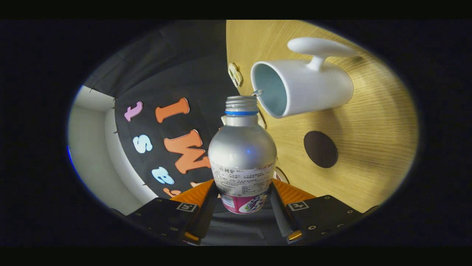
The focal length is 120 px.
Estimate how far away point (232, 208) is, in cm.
12.2
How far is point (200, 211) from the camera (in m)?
0.074
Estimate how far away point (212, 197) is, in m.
0.110
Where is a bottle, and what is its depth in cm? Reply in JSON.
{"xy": [241, 149], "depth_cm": 9.1}
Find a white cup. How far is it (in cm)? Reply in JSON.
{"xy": [300, 76], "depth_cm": 7.2}
